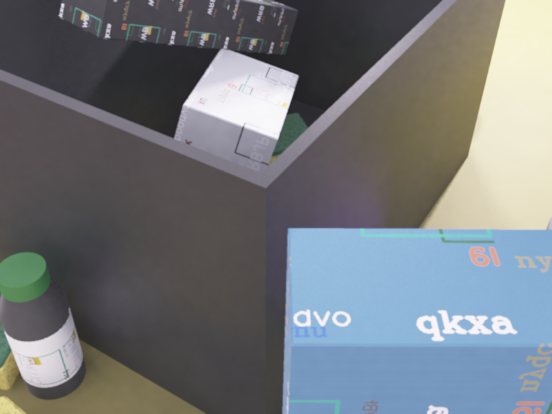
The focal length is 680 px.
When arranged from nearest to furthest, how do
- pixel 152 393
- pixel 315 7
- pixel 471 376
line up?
1. pixel 471 376
2. pixel 152 393
3. pixel 315 7

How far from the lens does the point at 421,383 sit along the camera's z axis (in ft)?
0.87

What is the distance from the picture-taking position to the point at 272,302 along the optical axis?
1.182 feet

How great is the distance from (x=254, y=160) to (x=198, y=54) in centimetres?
24.8

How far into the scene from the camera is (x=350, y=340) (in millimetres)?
250

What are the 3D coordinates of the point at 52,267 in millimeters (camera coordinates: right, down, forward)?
(-153, 41, 466)

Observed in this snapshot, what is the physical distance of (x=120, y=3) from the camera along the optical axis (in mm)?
433

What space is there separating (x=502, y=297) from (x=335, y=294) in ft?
0.21

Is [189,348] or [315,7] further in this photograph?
[315,7]

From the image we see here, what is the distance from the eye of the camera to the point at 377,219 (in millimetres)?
479

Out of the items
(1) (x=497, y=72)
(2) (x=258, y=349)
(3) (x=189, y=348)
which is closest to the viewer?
(2) (x=258, y=349)

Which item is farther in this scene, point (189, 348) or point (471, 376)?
point (189, 348)

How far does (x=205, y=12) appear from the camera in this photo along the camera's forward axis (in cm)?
49.3

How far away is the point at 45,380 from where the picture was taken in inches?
17.97

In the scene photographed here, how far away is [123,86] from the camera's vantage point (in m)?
0.58

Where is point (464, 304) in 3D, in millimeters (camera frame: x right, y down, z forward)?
(73, 38, 264)

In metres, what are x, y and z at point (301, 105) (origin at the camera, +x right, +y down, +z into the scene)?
(0.029, -0.113, 0.755)

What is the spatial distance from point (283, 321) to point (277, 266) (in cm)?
5.1

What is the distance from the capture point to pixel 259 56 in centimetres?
75.5

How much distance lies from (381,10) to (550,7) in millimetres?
439

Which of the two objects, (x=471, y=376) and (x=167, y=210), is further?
(x=167, y=210)

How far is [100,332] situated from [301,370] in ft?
0.86

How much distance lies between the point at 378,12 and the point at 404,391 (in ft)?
1.50
